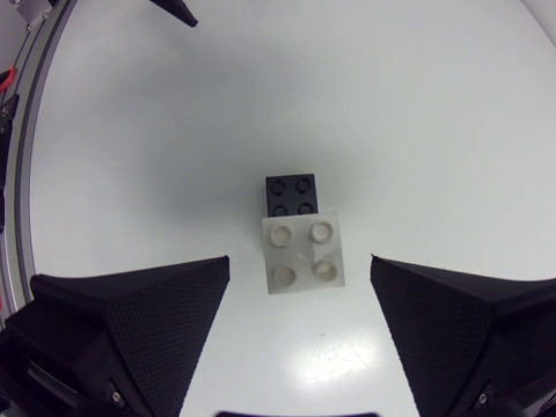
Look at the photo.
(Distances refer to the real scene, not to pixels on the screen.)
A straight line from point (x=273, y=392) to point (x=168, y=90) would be 0.26 m long.
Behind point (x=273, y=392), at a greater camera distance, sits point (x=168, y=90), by 0.03 m.
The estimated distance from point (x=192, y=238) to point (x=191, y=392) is 0.13 m.
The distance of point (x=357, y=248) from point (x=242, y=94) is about 0.15 m.
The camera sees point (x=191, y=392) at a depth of 0.16 m.
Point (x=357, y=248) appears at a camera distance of 0.18 m.
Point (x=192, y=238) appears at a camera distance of 0.18 m.
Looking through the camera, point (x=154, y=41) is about 0.21 m away.
